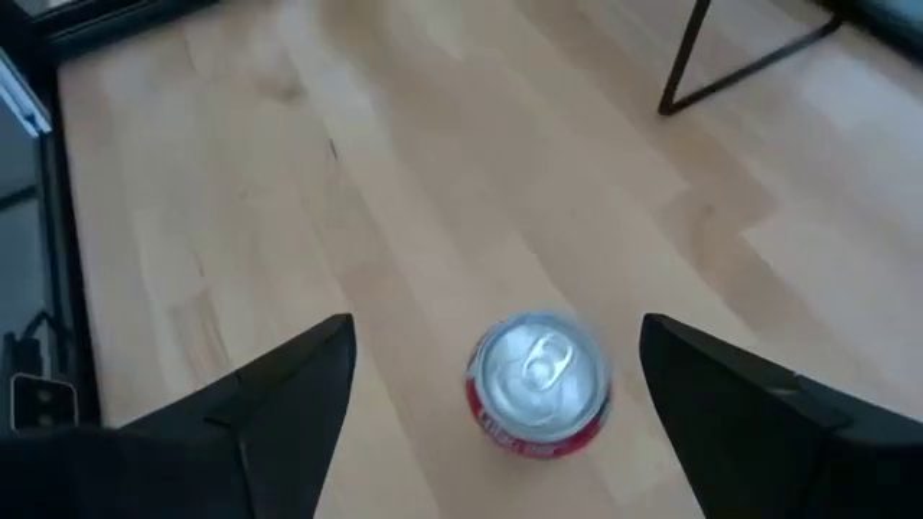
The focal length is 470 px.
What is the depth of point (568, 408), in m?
0.187
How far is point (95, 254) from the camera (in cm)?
39.8
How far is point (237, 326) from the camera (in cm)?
35.4
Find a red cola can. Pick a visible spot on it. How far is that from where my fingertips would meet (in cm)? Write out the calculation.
Where the fingertips would meet: pixel (505, 339), depth ≈ 10.9 cm
Red cola can: pixel (538, 388), depth ≈ 19.0 cm
Ahead = object depth - fingertip depth = 19.0 - 10.9 = 8.1 cm
Right of the fingertips ≈ 2.1 cm
Down from the fingertips ≈ 3.4 cm
Distance = √(ahead² + right² + down²) = √(8.1² + 2.1² + 3.4²) = 9.0 cm
